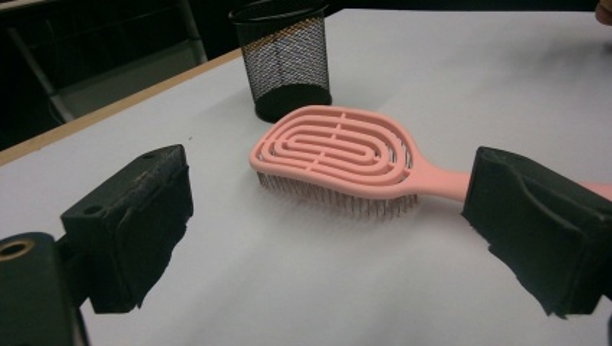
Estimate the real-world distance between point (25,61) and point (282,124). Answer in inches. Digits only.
62.4
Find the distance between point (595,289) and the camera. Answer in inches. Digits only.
2.4
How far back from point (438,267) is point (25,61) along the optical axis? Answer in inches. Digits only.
43.5
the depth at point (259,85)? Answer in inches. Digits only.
11.8
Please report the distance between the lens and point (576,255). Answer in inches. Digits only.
2.4
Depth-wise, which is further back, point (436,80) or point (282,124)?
point (436,80)
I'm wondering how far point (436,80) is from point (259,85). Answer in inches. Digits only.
7.8
